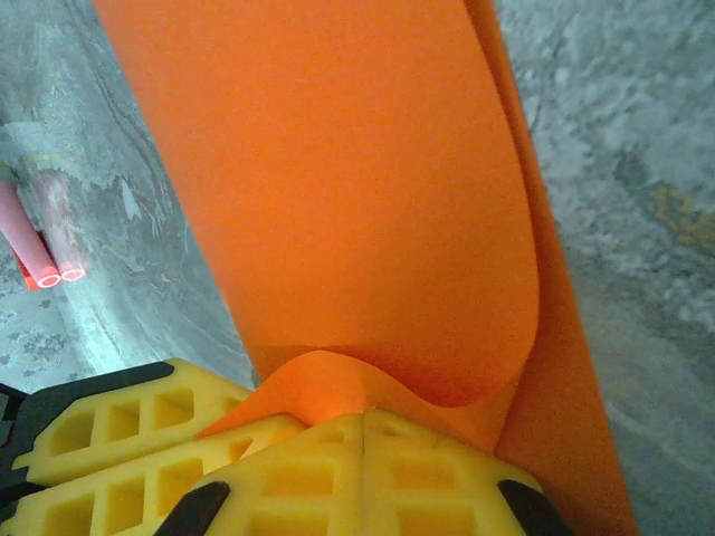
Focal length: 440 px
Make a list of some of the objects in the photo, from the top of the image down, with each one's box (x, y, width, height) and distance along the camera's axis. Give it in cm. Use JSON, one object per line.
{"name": "pink plastic tube", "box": [30, 171, 56, 110], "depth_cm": 34.8}
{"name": "pink plastic tube", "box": [0, 180, 61, 108], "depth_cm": 47.3}

